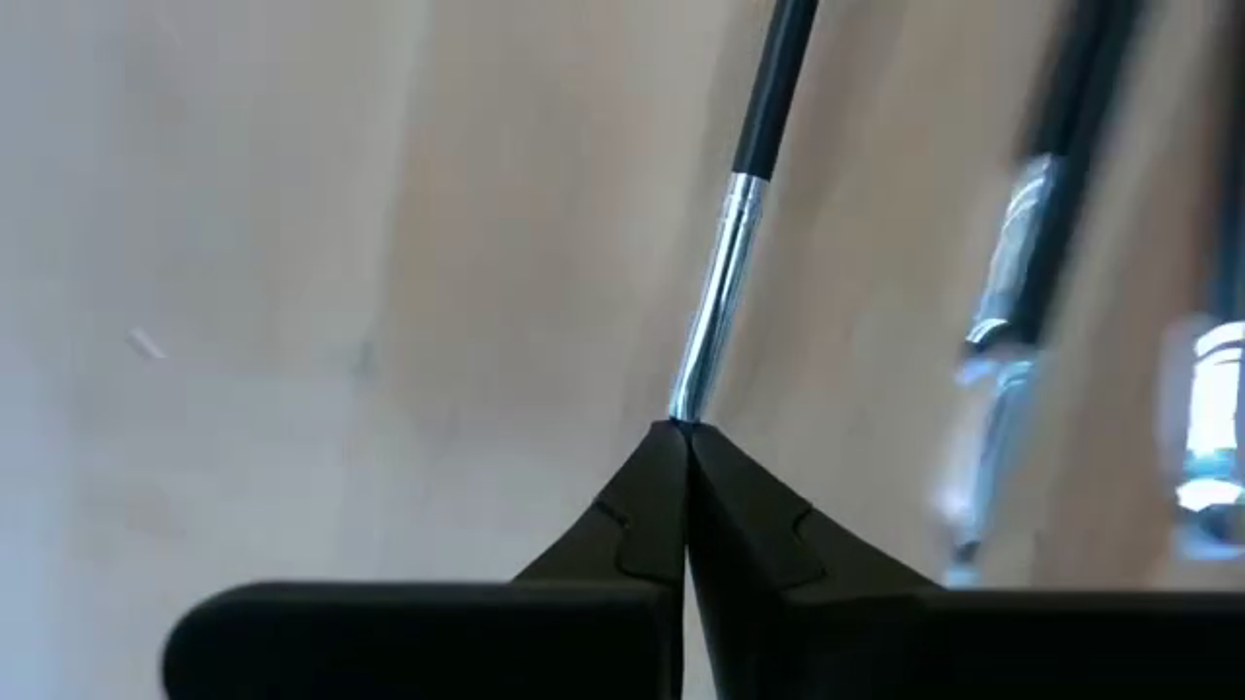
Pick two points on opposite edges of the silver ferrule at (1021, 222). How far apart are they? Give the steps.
Actual size ≈ 3.5 cm
Opposite edges: (985, 340), (1042, 156)
Size in pixels = √((1042 − 985)² + (340 − 156)²) = 193 px
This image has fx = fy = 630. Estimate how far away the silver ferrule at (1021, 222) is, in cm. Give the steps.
Depth = focal length × actual size / size in pixels = 630 × 3.5 / 193 = 11.4 cm
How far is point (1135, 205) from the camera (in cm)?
11.8
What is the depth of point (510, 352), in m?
0.109
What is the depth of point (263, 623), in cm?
3.4
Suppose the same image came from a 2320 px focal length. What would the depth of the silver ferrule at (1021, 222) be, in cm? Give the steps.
Depth = focal length × actual size / size in pixels = 2320 × 3.5 / 193 = 42.1 cm
